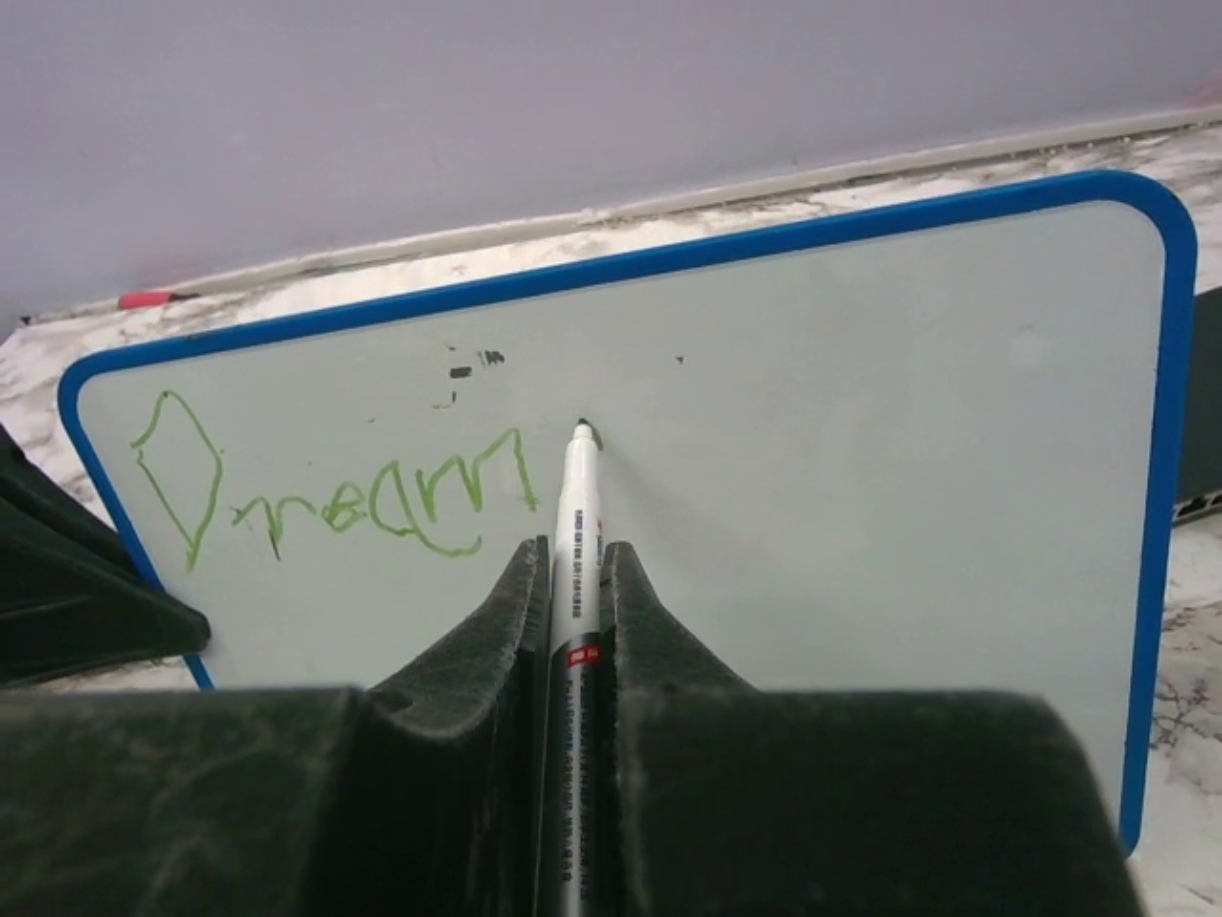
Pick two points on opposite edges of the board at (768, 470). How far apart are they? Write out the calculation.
Physical size ≈ 30.7 cm
Endpoints: (59, 397), (1168, 512)
Size in the image = sqrt((1168 - 59)^2 + (512 - 397)^2) = 1115 px
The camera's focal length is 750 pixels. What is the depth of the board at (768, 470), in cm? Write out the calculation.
Distance from the camera = focal length * physical size / size in the image = 750 * 30.7 / 1115 = 20.7 cm
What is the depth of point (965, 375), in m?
0.182
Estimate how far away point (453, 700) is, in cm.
7.7
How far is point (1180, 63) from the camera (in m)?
0.495
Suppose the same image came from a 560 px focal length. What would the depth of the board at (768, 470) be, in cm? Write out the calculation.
Distance from the camera = focal length * physical size / size in the image = 560 * 30.7 / 1115 = 15.4 cm
